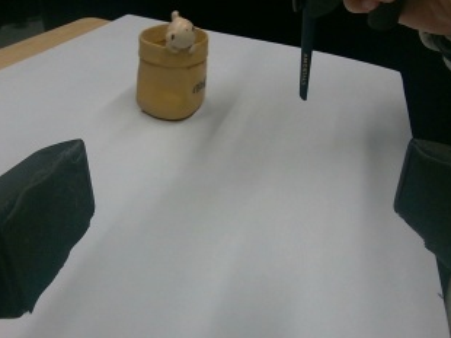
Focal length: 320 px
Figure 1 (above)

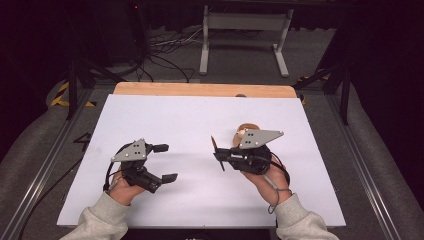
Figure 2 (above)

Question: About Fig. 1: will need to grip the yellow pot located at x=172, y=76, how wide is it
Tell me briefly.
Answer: The span of the yellow pot located at x=172, y=76 from edge to edge is 0.070 meters.

